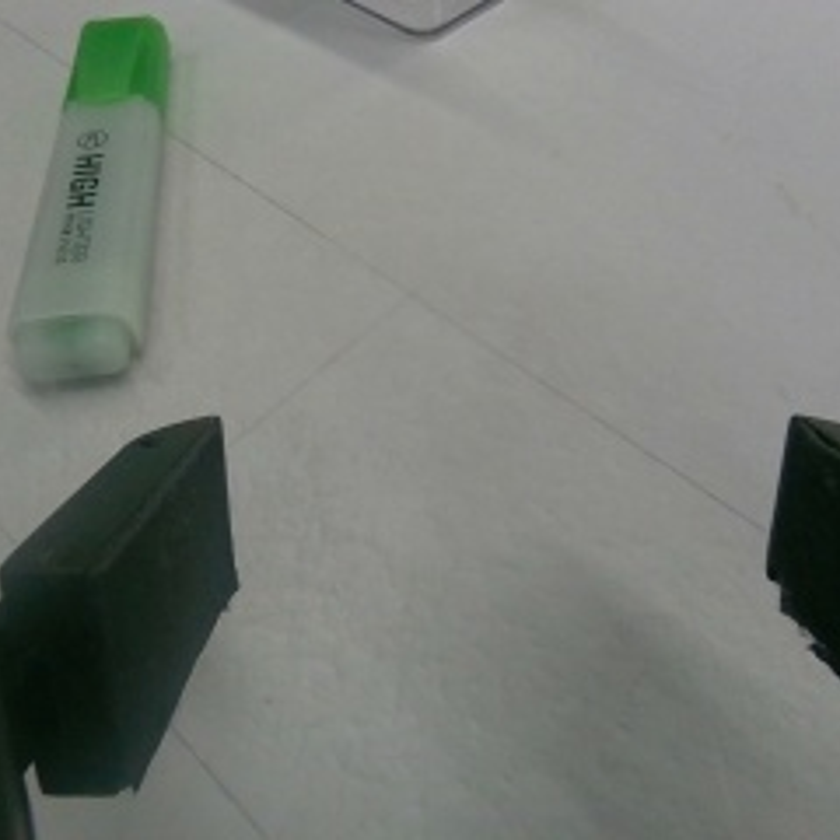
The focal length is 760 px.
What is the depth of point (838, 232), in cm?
18.3
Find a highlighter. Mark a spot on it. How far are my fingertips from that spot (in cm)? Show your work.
Where the fingertips would meet: at (492, 463), depth ~ 11.2 cm
Highlighter: at (82, 306), depth ~ 15.0 cm
Ahead = object depth - fingertip depth = 15.0 - 11.2 = 3.8 cm
Right of the fingertips ~ -7.8 cm
Down from the fingertips ~ -2.9 cm
Straight-line distance = sqrt(ahead**2 + right**2 + down**2) = sqrt(3.8**2 + (-7.8)**2 + (-2.9)**2) = 9.1 cm
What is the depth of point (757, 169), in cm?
19.5
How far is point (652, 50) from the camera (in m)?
0.225
